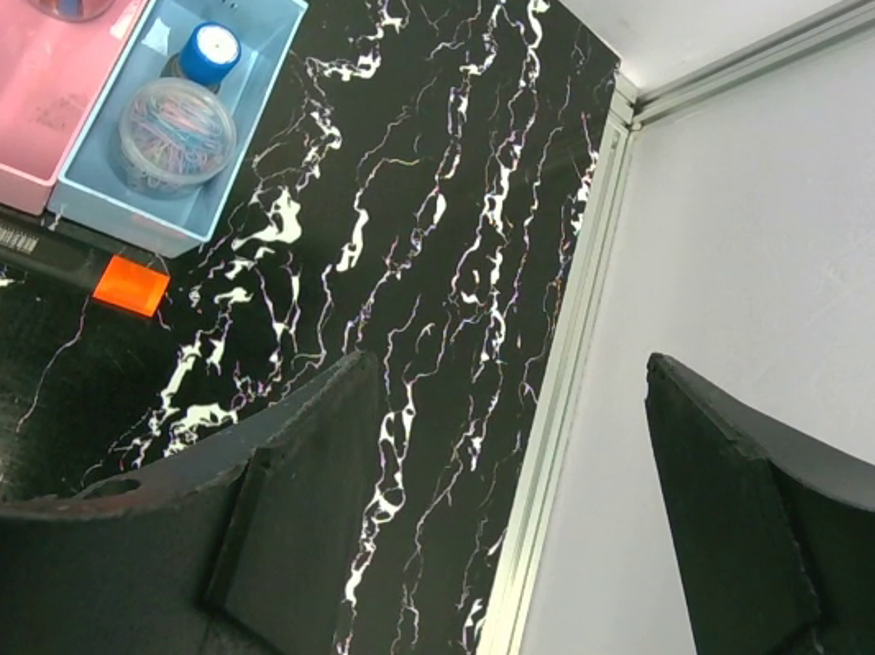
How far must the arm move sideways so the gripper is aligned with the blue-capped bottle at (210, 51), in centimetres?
Probably 17 centimetres left.

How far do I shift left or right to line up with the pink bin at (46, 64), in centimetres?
Estimate: 27 centimetres left.

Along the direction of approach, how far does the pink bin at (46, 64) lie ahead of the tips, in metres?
0.26 metres.

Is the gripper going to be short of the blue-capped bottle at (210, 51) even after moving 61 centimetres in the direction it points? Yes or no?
no

